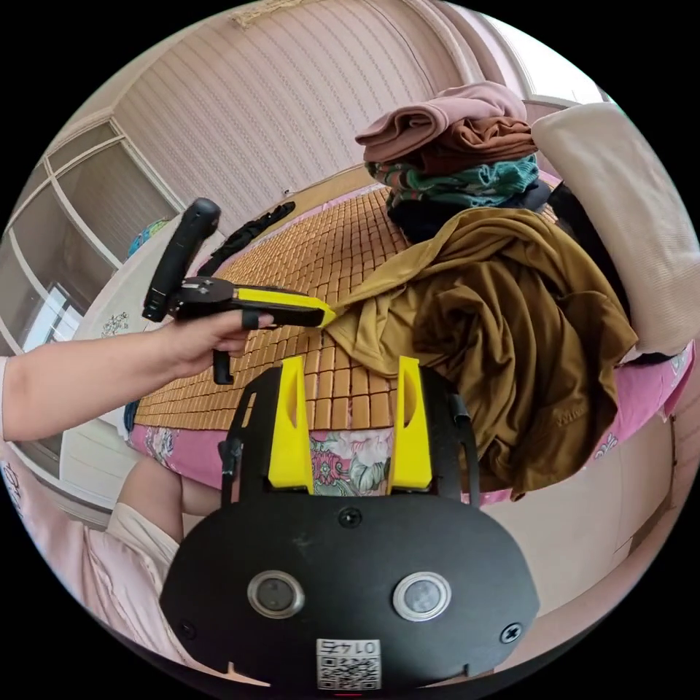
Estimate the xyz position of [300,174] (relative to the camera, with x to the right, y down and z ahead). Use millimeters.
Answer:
(-406, -1475, 1242)

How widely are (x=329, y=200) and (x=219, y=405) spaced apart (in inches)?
35.64

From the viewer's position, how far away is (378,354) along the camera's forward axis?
0.239 metres

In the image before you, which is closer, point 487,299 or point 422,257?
point 487,299

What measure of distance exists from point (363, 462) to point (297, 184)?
76.73 inches

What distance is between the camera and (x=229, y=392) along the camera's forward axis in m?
0.339

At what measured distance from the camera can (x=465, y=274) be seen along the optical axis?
0.192 meters

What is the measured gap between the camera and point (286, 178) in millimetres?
1259

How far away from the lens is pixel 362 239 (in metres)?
0.422

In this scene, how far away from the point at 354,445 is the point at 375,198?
0.710m

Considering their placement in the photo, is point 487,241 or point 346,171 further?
point 346,171

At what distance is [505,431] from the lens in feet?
0.414

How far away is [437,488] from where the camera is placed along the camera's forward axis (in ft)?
0.180

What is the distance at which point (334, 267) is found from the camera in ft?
1.313

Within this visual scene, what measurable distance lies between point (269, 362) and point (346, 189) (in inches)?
36.08

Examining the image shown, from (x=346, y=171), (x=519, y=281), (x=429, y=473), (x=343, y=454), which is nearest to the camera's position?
(x=429, y=473)

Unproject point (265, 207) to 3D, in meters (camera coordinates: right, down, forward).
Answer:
(-0.755, -1.324, 1.444)

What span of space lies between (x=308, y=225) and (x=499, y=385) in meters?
0.771

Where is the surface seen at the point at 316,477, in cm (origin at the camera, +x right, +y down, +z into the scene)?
(-3.9, 13.6, 20.9)

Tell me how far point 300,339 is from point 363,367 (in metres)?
0.127

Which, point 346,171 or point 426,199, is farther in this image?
point 346,171

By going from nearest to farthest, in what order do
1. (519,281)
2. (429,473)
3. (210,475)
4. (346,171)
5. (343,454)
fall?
(429,473) < (519,281) < (343,454) < (210,475) < (346,171)

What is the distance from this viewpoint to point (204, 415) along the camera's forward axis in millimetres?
338
